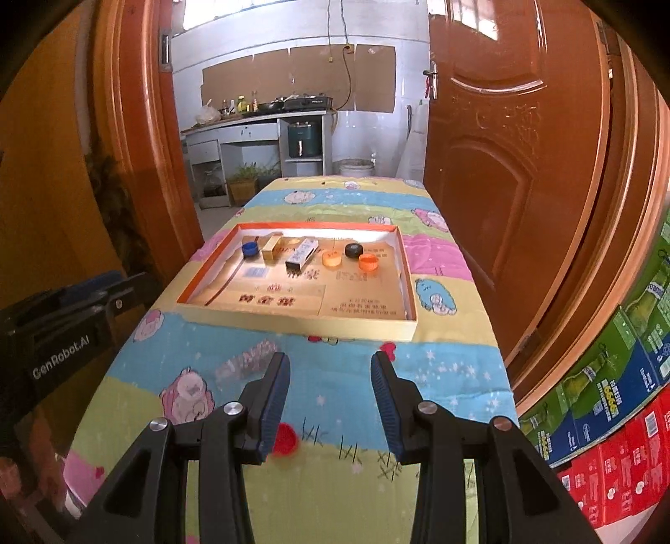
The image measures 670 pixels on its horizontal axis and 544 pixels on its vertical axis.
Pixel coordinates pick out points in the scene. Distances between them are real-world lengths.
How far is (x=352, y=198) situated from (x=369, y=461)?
580 mm

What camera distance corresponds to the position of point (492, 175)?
0.611 metres

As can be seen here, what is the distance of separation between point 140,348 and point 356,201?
1.787ft

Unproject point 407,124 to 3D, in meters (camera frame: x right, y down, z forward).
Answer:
(0.648, -1.453, 1.818)

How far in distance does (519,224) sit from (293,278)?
2.009 ft

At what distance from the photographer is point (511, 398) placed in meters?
0.213

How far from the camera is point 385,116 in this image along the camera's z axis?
1800 mm

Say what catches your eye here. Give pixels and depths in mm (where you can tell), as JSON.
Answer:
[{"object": "cartoon-print cloth", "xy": [440, 360], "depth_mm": 261}, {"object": "red cap", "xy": [286, 437], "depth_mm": 194}, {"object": "clear box", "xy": [246, 362]}]

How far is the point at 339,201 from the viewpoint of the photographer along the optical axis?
60.6cm

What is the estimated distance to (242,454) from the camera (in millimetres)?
62

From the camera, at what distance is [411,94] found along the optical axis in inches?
64.10

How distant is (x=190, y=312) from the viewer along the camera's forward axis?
0.293m

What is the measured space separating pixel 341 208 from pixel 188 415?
51.2 cm

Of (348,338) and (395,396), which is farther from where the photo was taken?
(348,338)

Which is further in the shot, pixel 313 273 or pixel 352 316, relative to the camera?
pixel 313 273

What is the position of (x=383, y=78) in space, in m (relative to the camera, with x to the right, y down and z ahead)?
(0.424, -1.778, 1.562)

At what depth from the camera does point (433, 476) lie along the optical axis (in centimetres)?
4.8

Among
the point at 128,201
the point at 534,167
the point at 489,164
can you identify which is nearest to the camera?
the point at 128,201
